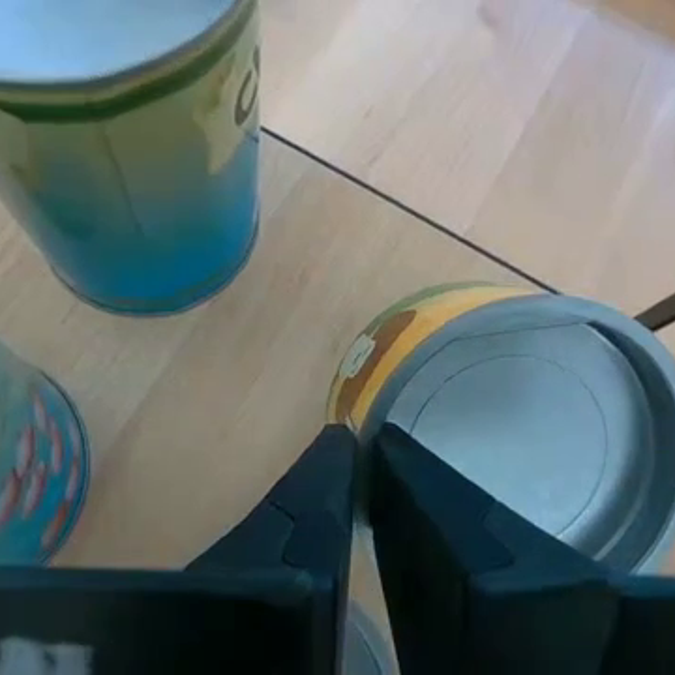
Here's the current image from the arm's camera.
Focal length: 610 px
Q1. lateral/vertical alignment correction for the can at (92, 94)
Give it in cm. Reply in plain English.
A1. The alignment correction needed for the can at (92, 94) in the gripper's frame is 4.2 cm left and 6.0 cm up.

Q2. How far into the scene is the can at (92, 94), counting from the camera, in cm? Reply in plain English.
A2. The can at (92, 94) is at a depth of 9.2 cm.

